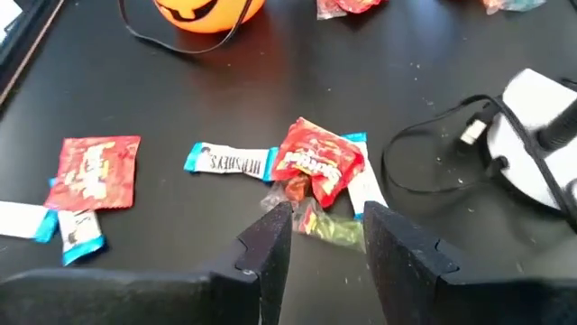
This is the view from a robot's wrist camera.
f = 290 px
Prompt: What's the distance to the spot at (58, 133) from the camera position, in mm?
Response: 330 millimeters

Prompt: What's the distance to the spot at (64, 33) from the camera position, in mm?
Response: 407 millimeters

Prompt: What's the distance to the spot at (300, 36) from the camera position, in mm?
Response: 379 millimeters

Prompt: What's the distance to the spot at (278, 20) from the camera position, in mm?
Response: 395 millimeters

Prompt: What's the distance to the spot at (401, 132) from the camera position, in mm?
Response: 306 millimeters

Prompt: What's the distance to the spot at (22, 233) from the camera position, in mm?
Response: 268 millimeters

